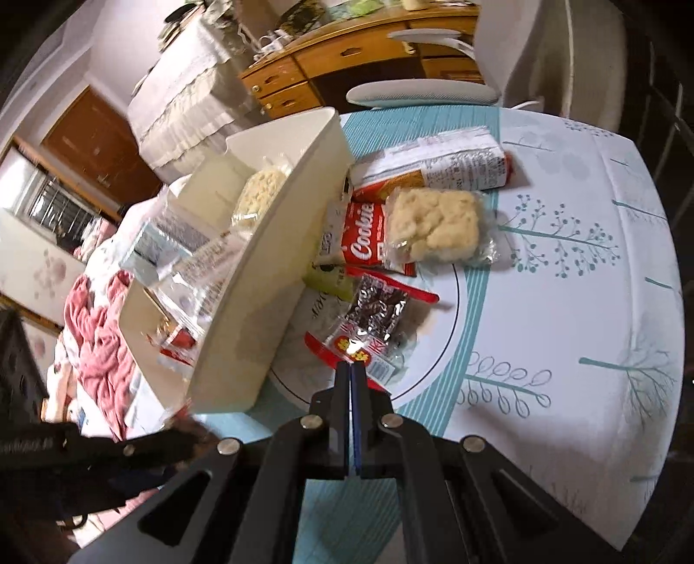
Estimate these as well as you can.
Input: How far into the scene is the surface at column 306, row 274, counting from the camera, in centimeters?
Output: Somewhere near 23.0 cm.
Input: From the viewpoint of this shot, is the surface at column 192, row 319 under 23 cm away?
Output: yes
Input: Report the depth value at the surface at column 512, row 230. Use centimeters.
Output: Around 18.7 cm.
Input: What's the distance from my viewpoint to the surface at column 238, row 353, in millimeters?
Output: 190 mm or so.
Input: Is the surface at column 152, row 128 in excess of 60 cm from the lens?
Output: yes
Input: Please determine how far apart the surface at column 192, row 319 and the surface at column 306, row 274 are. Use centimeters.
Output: They're about 10.5 cm apart.
